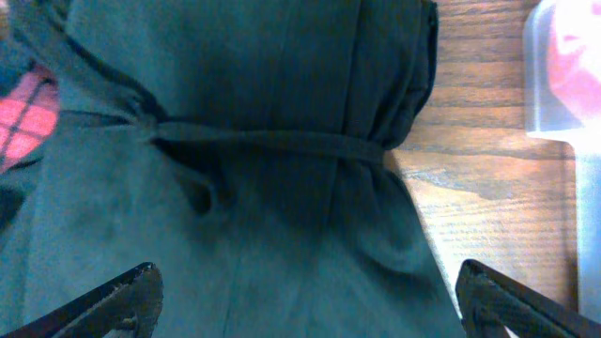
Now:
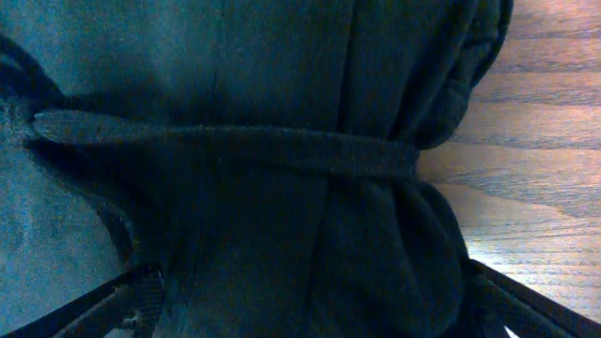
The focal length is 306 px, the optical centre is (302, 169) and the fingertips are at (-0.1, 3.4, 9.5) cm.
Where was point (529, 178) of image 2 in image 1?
[458, 174]
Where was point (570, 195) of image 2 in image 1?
[484, 185]
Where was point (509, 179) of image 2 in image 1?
[446, 175]
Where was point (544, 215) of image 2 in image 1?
[469, 199]
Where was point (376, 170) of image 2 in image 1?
[360, 156]
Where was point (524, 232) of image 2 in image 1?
[458, 211]
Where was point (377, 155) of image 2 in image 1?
[361, 148]
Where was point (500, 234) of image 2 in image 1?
[443, 213]
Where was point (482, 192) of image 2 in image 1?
[430, 183]
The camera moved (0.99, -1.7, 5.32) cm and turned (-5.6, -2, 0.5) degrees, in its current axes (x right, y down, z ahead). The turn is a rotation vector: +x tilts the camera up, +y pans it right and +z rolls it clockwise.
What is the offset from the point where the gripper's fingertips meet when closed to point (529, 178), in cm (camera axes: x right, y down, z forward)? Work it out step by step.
Same point in image 1: (458, 174)
Lens distortion: small
Corrected for the turn = (458, 174) rotated by (5.6, 2, -0.5) degrees = (472, 142)
Parallax in x = 472 − 529 = -57 px
Pixels from centre = 472 − 302 = 170 px
Depth = (focal length × move right − pixels from centre × move ahead) / parallax = (306 × 0.99 − 170 × 5.32) / (-57) = (302.94 − 904.4) / (-57) = -601.46 / (-57) = 10.6 cm
Right of the camera = (x − centre x) × depth / focal length = (529 − 302) × 10.6 / 306 = 7.9 cm
Down from the camera = (y − centre y) × depth / focal length = (178 − 169) × 10.6 / 306 = 0.3 cm
Offset = (right, down, depth) − fingertips = (7.9, 0.3, 10.6) − (-0.1, 3.4, 9.5) = (8.0, -3.1, 1.1) cm
Between the fingers? no
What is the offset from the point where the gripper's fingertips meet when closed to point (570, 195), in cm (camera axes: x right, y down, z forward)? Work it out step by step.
Same point in image 1: (484, 185)
Lens distortion: small
Corrected for the turn = (484, 185) rotated by (5.6, 2, -0.5) degrees = (499, 153)
Parallax in x = 499 − 570 = -71 px
Pixels from centre = 499 − 302 = 197 px
Depth = (focal length × move right − pixels from centre × move ahead) / parallax = (306 × 0.99 − 197 × 5.32) / (-71) = (302.94 − 1048.04) / (-71) = -745.1 / (-71) = 10.5 cm
Right of the camera = (x − centre x) × depth / focal length = (570 − 302) × 10.5 / 306 = 9.2 cm
Down from the camera = (y − centre y) × depth / focal length = (195 − 169) × 10.5 / 306 = 0.9 cm
Offset = (right, down, depth) − fingertips = (9.2, 0.9, 10.5) − (-0.1, 3.4, 9.5) = (9.3, -2.5, 1.0) cm
Between the fingers? no
